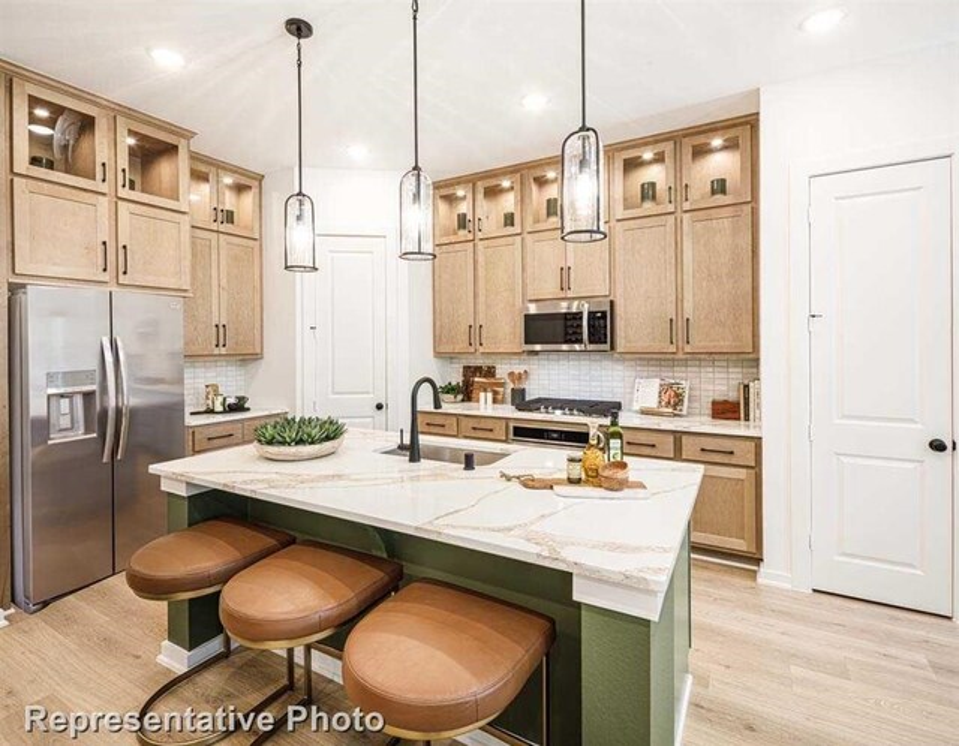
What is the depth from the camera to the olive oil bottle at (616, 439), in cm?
189.6
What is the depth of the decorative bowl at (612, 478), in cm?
177.2
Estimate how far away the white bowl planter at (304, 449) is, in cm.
220.9
